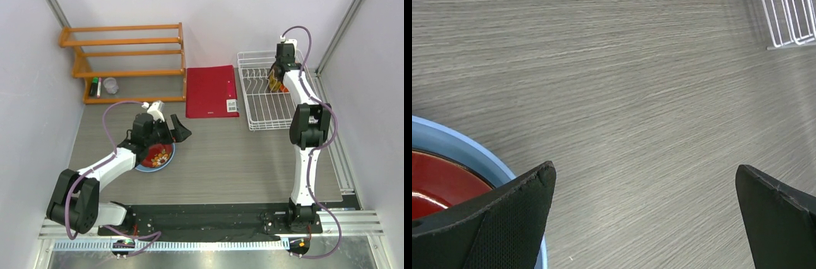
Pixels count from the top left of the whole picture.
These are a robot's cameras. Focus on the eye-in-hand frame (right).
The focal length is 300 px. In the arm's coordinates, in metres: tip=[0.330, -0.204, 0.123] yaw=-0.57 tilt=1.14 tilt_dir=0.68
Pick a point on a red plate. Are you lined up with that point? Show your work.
Red plate: pixel (435, 184)
Going straight down, the gripper lands at: (570, 172)
Error right in the image ≈ -0.086 m
Error up in the image ≈ -0.009 m
Image right, in the arm's axes = (cos(yaw), sin(yaw)) = (cos(-0.57), sin(-0.57)) = (0.842, -0.540)
Image up, in the arm's axes = (-sin(yaw), cos(yaw)) = (0.540, 0.842)
Move = error right × image right + error up × image up = -0.086 × (0.842, -0.540) + (-0.009) × (0.540, 0.842) = (-0.077, 0.039) m
New position = tip + move = (0.330, -0.204) + (-0.077, 0.039) = (0.253, -0.165) m
Distance to move = √((-0.077)² + 0.039²) = 0.086 m
Lined up (within 0.02 m)? 0.086 ≥ 0.02, so no
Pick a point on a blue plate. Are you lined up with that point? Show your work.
Blue plate: pixel (454, 147)
Going straight down, the gripper lands at: (570, 172)
Error right in the image ≈ -0.078 m
Error up in the image ≈ 0.013 m
Image right, in the arm's axes = (cos(yaw), sin(yaw)) = (cos(-0.57), sin(-0.57)) = (0.842, -0.540)
Image up, in the arm's axes = (-sin(yaw), cos(yaw)) = (0.540, 0.842)
Move = error right × image right + error up × image up = -0.078 × (0.842, -0.540) + 0.013 × (0.540, 0.842) = (-0.059, 0.053) m
New position = tip + move = (0.330, -0.204) + (-0.059, 0.053) = (0.271, -0.151) m
Distance to move = √((-0.059)² + 0.053²) = 0.079 m
Lined up (within 0.02 m)? 0.079 ≥ 0.02, so no
